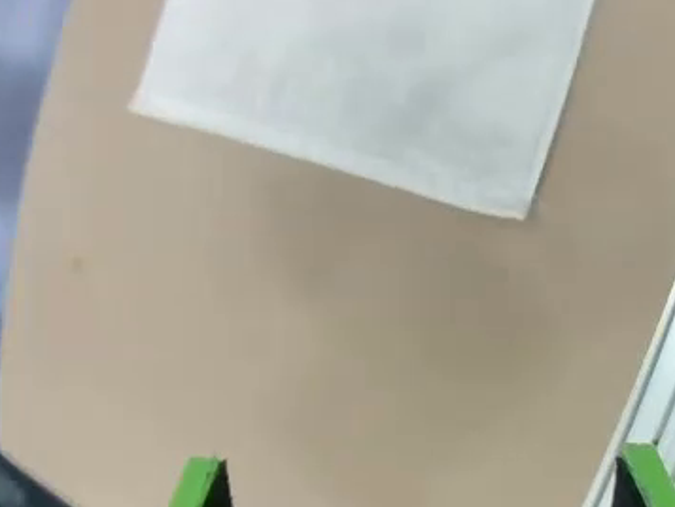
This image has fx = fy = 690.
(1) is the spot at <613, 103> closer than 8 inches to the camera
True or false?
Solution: false
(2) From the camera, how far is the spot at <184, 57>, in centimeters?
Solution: 57.2 centimeters
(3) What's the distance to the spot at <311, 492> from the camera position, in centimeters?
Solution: 55.4 centimeters
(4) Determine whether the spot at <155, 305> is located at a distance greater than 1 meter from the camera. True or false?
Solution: false
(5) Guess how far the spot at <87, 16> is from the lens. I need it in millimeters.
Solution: 617 millimeters
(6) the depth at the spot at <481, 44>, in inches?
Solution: 18.6 inches
